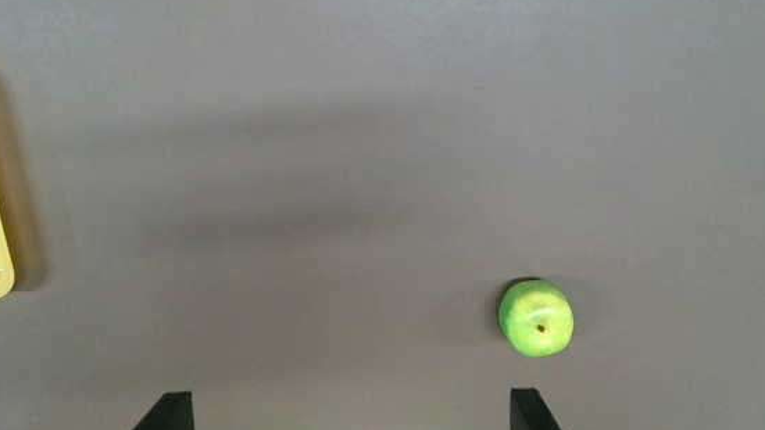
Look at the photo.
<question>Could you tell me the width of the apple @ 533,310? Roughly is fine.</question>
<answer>approximately 8 centimeters</answer>
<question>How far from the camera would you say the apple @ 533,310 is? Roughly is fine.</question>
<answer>approximately 57 centimeters</answer>
